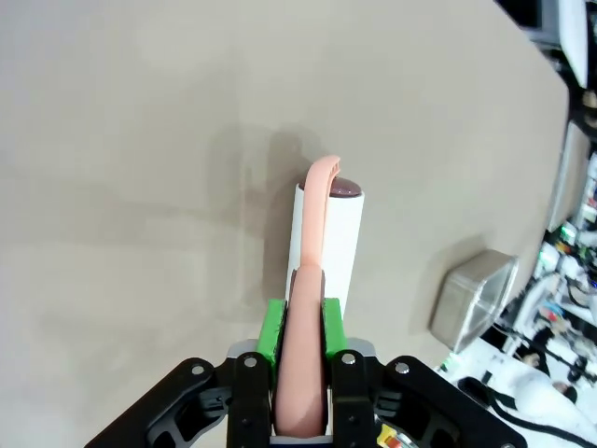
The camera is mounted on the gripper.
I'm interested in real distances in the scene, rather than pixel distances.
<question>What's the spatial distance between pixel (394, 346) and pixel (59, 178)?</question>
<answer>Approx. 39.9 centimetres</answer>
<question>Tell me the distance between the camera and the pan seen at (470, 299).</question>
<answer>Approx. 38.3 centimetres</answer>
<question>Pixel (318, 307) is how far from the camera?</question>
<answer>Approx. 14.3 centimetres</answer>
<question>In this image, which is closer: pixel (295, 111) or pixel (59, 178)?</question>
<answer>Pixel (59, 178)</answer>
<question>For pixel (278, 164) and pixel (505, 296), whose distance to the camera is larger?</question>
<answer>Pixel (505, 296)</answer>
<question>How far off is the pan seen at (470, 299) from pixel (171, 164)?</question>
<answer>Approx. 37.6 centimetres</answer>
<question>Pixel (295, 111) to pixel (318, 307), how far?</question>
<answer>Approx. 12.3 centimetres</answer>
